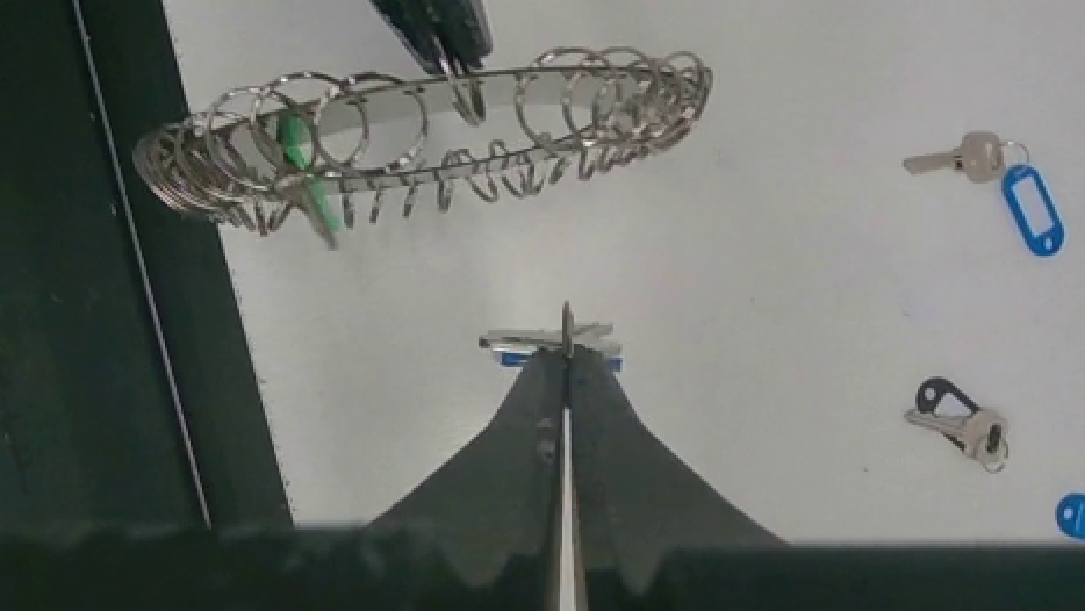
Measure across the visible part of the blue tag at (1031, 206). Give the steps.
Actual span ≈ 4.9 cm
Edge pixels: (1014, 166), (1053, 255)
Span in pixels = √((1053 - 1014)² + (255 - 166)²) = 97 px
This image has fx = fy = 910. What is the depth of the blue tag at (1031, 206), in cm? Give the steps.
Depth = focal length · actual span / span in pixels = 910 · 4.9 / 97 = 46.0 cm
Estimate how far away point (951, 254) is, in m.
0.44
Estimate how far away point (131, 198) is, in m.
0.38
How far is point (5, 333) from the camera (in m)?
0.37
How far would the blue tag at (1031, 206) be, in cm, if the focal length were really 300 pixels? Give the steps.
Depth = focal length · actual span / span in pixels = 300 · 4.9 / 97 = 15.2 cm
